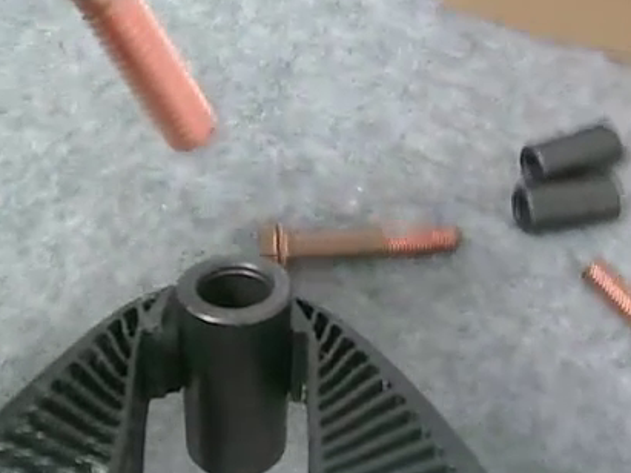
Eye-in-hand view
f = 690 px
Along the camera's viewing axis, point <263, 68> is 31.7cm out.
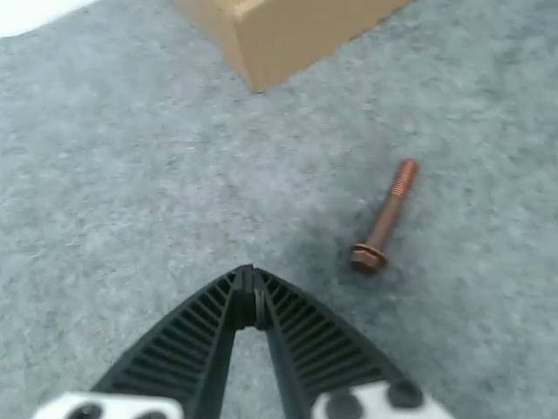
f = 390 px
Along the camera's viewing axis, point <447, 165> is 23.9cm out.
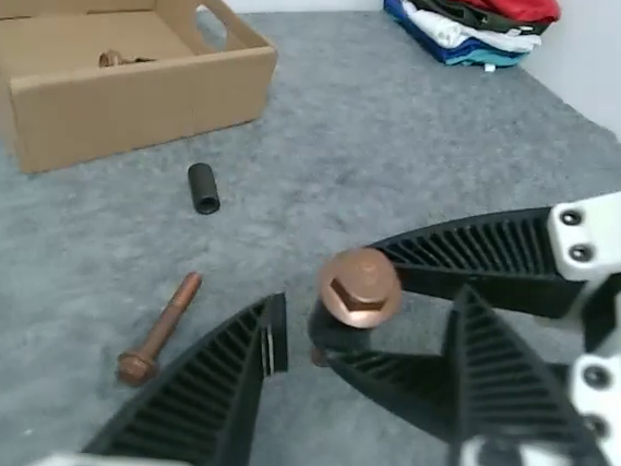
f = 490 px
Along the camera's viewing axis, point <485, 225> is 14.3cm out.
